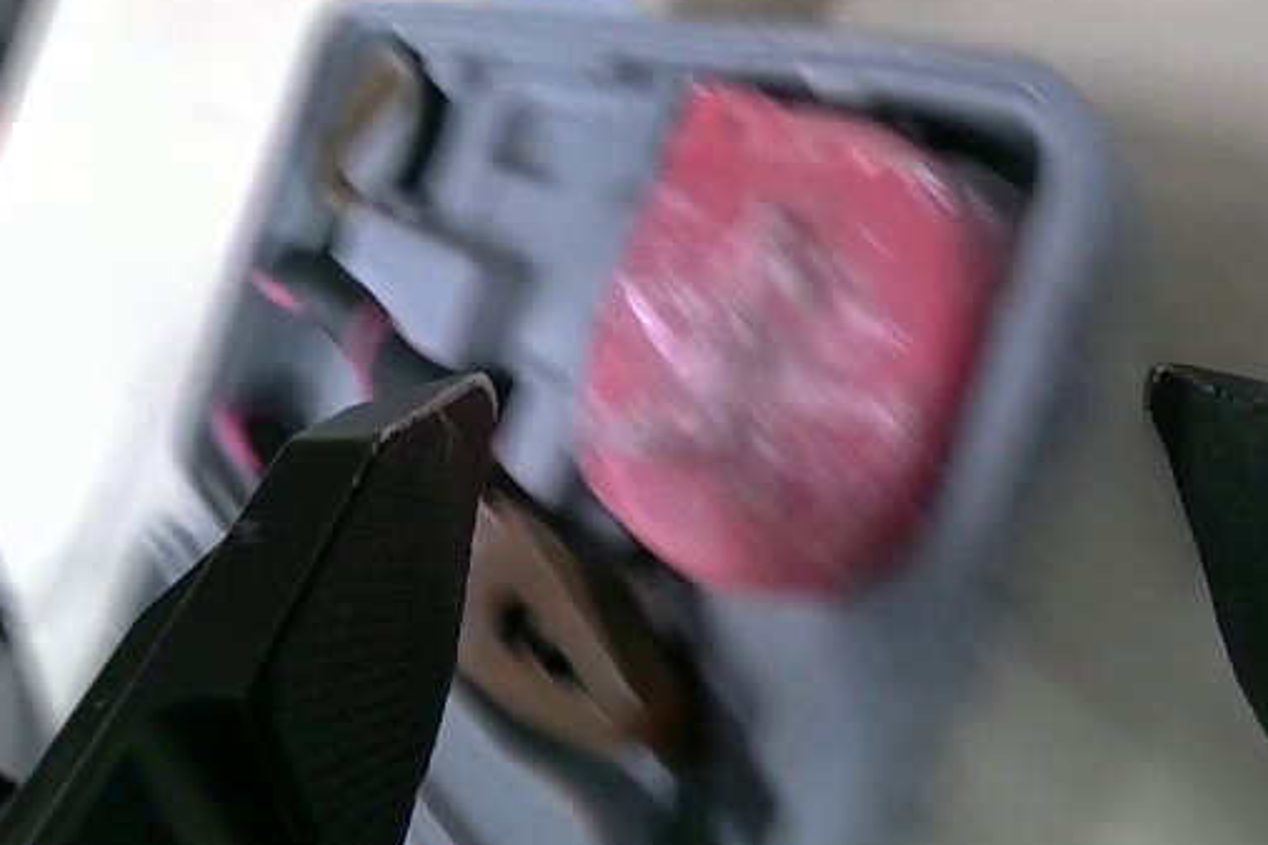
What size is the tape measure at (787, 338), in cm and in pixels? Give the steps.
Actual span ≈ 5.5 cm
Edges: (705, 584), (861, 119)
Span in pixels = √((861 − 705)² + (584 − 119)²) = 490 px
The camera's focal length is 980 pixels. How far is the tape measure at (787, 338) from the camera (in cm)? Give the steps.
Distance from the camera = focal length × actual span / span in pixels = 980 × 5.5 / 490 = 11.0 cm
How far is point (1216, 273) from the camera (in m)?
0.10
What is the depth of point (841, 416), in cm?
10.2
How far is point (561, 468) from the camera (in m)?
0.15
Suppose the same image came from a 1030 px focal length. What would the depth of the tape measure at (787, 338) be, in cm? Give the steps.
Distance from the camera = focal length × actual span / span in pixels = 1030 × 5.5 / 490 = 11.6 cm
